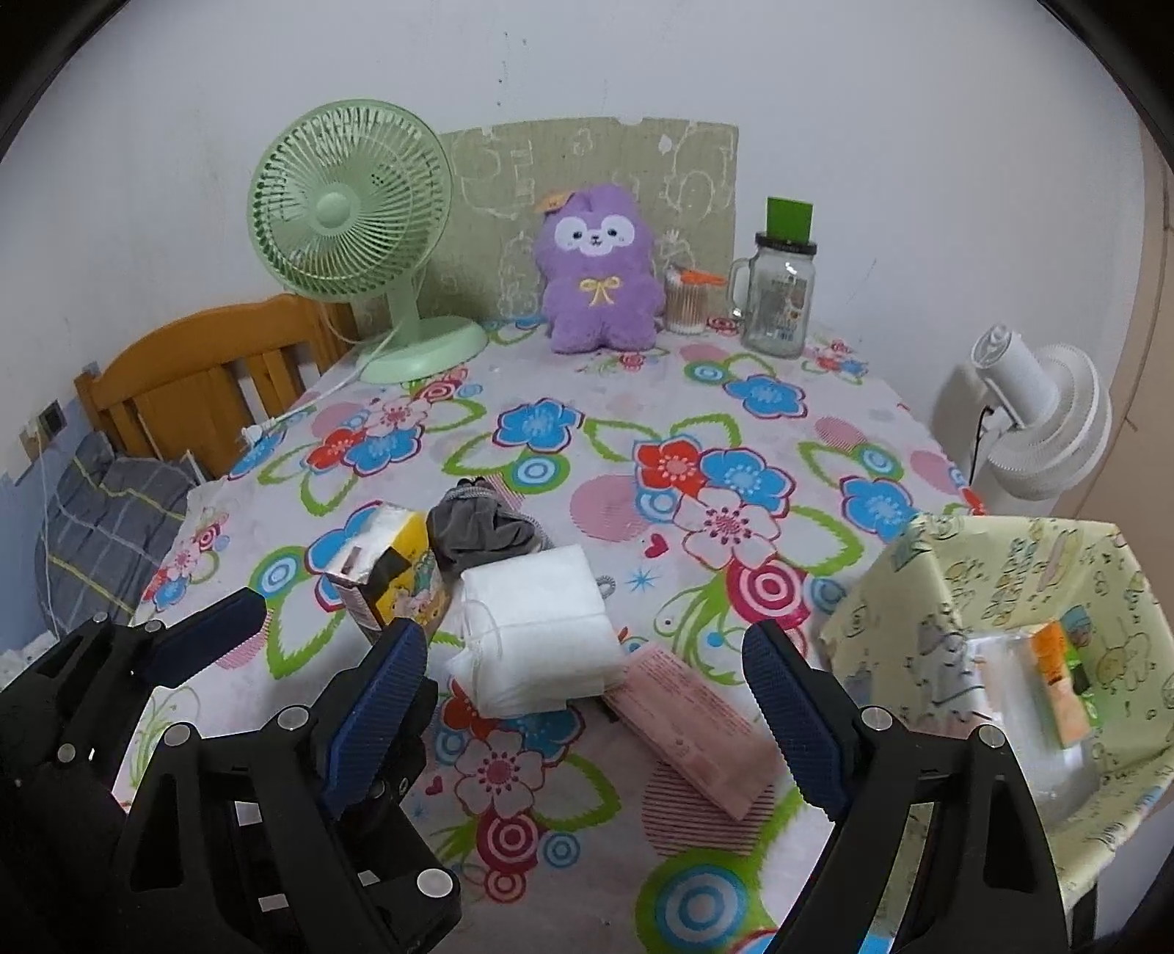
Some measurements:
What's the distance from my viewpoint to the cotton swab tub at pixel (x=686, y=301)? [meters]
approximately 0.504 m

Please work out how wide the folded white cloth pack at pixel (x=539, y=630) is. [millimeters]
approximately 73 mm

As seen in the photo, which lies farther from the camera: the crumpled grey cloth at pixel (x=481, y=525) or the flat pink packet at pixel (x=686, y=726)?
the crumpled grey cloth

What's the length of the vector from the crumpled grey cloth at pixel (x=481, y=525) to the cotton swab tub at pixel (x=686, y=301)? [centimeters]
approximately 40.8 cm

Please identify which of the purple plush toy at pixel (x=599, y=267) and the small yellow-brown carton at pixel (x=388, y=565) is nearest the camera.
the small yellow-brown carton

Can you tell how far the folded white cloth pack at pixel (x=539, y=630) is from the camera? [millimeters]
approximately 197 mm

